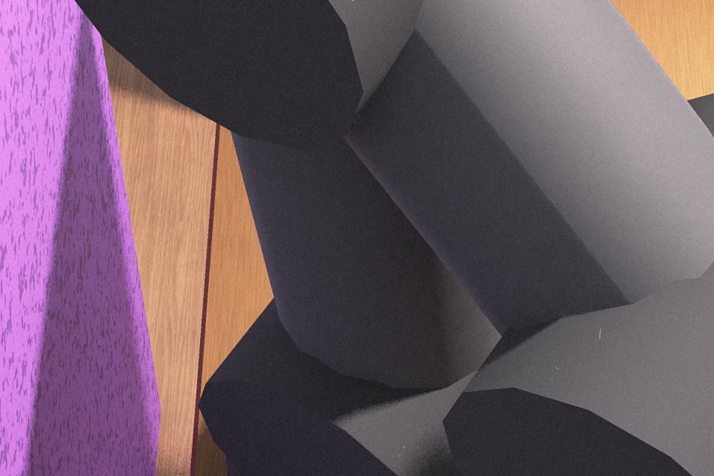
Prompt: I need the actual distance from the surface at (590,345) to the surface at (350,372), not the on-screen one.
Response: Close to 0.162 metres.

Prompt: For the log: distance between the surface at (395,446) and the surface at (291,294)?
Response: They're about 0.061 metres apart.

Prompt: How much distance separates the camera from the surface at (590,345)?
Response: Close to 0.498 metres.

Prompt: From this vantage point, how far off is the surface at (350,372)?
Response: Its depth is about 0.647 metres.

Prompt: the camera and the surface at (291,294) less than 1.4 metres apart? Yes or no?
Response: yes

